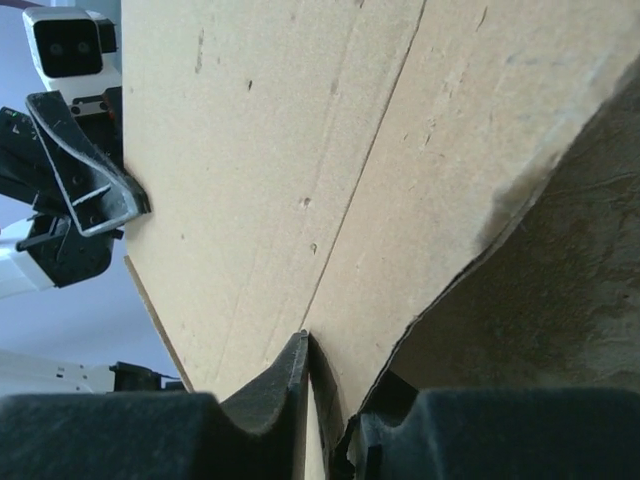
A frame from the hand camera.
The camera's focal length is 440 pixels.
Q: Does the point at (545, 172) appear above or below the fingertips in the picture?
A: above
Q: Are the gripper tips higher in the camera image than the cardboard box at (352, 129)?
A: no
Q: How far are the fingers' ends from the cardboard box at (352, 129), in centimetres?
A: 6.7
